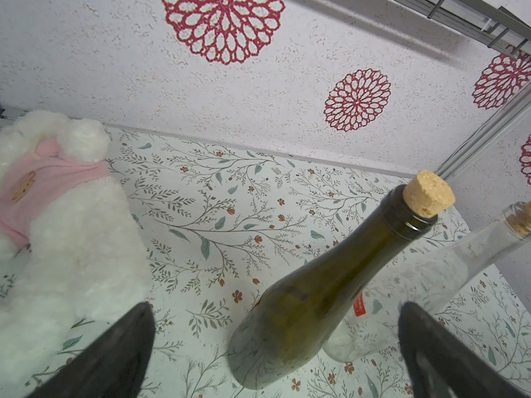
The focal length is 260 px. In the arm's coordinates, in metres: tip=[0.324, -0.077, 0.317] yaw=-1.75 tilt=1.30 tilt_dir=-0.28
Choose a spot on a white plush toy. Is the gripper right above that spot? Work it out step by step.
White plush toy: pixel (48, 219)
Where the gripper would land: below the image
Error right in the image ≈ -0.195 m
Error up in the image ≈ 0.139 m
Image right, in the arm's axes = (cos(yaw), sin(yaw)) = (cos(-1.75), sin(-1.75)) = (-0.178, -0.984)
Image up, in the arm's axes = (-sin(yaw), cos(yaw)) = (0.984, -0.178)
Move = error right · image right + error up · image up = -0.195 · (-0.178, -0.984) + 0.139 · (0.984, -0.178) = (0.171, 0.167) m
Goal = tip + move = (0.324, -0.077) + (0.171, 0.167) = (0.495, 0.090) m
Length of the move = √(0.171² + 0.167²) = 0.239 m
Lined up (within 0.02 m)? 0.239 ≥ 0.02, so no
